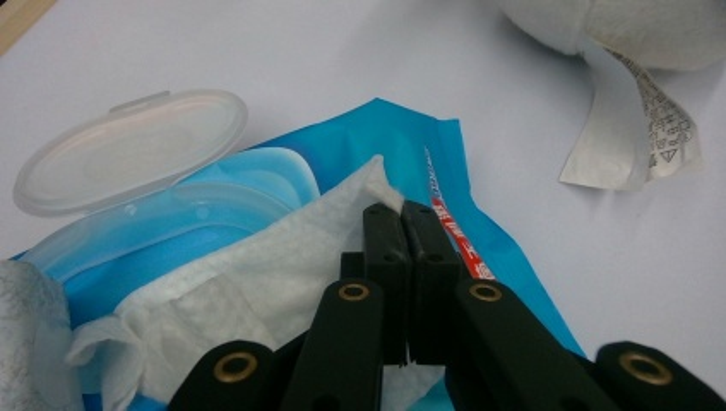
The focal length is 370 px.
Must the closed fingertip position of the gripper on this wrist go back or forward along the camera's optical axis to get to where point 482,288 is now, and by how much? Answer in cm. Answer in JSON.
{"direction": "back", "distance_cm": 3.9}

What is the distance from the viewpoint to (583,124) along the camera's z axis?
0.611 feet

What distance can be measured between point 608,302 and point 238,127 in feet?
0.669

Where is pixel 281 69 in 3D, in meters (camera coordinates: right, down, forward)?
(-0.050, -0.083, 0.227)

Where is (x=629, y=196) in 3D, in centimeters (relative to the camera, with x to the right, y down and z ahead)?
(12.3, -0.4, 17.1)

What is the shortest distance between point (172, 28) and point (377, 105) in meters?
0.201

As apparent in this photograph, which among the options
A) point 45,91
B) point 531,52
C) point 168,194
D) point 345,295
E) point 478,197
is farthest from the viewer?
point 45,91

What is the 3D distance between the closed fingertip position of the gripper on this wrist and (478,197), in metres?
0.083

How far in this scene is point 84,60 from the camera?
25.8cm

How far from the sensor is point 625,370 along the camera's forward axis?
5.4cm

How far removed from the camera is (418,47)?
0.218 metres

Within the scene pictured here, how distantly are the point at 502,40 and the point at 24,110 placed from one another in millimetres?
314

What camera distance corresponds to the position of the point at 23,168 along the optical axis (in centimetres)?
23.4

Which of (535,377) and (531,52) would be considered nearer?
(535,377)

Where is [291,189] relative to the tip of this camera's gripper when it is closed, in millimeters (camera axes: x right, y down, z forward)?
(-33, -13, 7)

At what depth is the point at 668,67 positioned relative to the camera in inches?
6.81

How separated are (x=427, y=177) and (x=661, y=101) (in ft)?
0.387

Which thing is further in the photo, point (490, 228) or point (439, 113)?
point (439, 113)

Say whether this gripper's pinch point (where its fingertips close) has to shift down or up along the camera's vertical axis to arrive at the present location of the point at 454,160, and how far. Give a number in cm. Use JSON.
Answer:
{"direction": "up", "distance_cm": 2.7}

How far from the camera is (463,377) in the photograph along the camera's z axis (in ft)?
0.234

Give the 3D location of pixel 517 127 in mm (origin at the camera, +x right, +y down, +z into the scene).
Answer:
(80, -40, 191)

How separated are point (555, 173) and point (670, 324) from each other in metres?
0.077

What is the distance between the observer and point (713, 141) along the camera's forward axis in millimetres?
173

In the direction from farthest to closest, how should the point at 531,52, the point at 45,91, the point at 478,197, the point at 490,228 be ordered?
the point at 45,91 > the point at 531,52 > the point at 478,197 > the point at 490,228

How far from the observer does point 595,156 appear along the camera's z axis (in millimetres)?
179

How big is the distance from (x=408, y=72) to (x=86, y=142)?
0.664 feet

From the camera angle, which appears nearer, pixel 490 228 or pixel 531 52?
pixel 490 228
